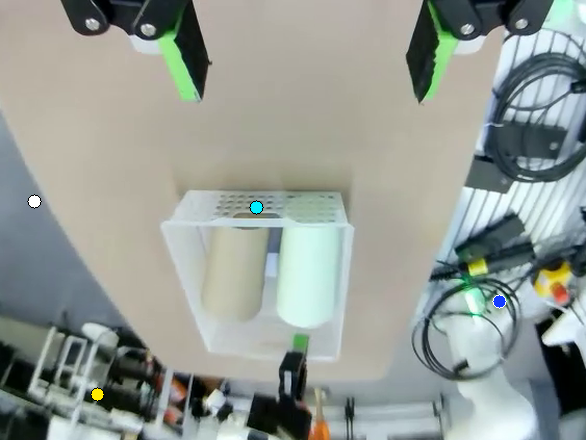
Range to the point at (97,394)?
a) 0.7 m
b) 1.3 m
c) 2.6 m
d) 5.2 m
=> c) 2.6 m
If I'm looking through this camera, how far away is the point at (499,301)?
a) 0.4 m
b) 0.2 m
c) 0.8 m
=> c) 0.8 m
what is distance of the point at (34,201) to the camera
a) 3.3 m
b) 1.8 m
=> b) 1.8 m
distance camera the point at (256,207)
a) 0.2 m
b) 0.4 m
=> b) 0.4 m
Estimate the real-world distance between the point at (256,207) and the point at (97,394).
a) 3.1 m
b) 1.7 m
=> a) 3.1 m
